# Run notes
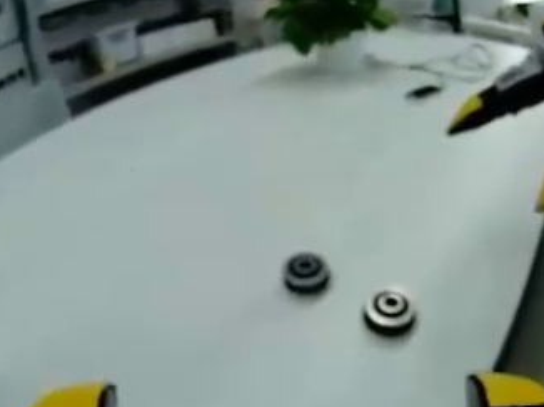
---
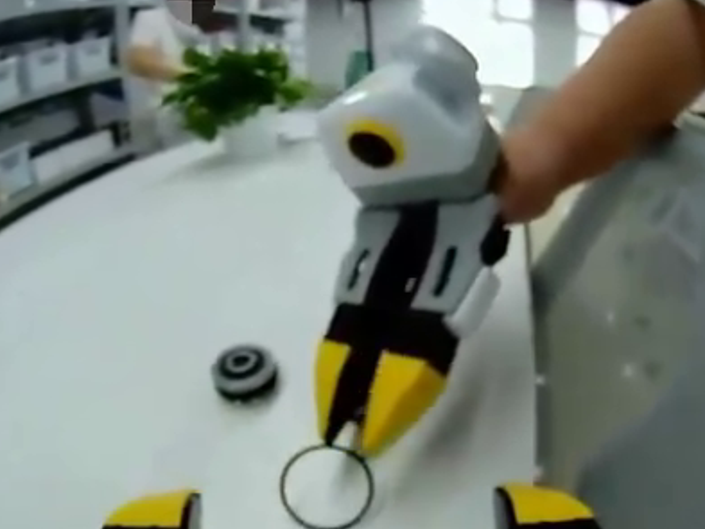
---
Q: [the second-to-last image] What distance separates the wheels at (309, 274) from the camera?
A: 31.1 centimetres.
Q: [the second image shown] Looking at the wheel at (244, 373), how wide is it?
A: 4.1 centimetres.
